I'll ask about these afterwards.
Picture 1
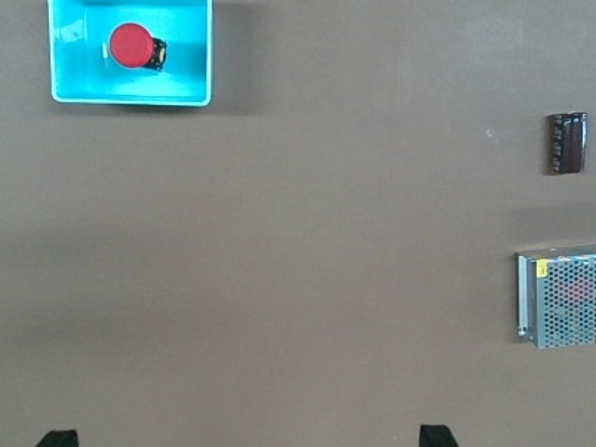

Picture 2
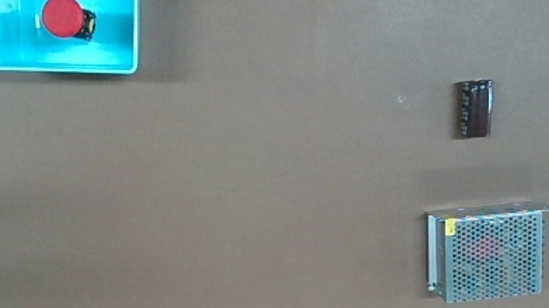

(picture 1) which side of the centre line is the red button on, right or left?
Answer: left
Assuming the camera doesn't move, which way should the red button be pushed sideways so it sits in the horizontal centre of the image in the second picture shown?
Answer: right
